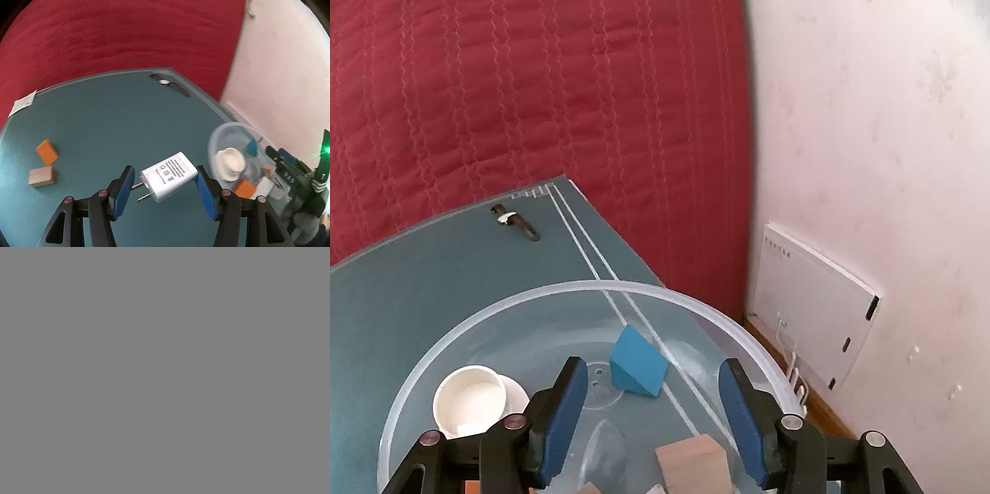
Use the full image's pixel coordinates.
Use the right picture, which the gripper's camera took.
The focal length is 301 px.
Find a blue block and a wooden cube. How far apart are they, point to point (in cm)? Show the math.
Blue block: pixel (638, 364), depth ~ 16.8 cm
Wooden cube: pixel (695, 471), depth ~ 11.5 cm
Gap across the image ~ 4.7 cm
Depth gap = 16.8 - 11.5 = 5.3 cm
Straight-line distance = sqrt(gap across the image**2 + depth gap**2) = sqrt(4.7**2 + 5.3**2) = 7.1 cm
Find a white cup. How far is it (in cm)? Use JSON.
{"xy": [469, 398], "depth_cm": 14.3}
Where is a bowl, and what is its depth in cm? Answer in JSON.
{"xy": [562, 291], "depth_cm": 20.1}
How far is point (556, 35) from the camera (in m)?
0.41
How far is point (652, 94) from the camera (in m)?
0.56
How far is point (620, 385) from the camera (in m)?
0.17
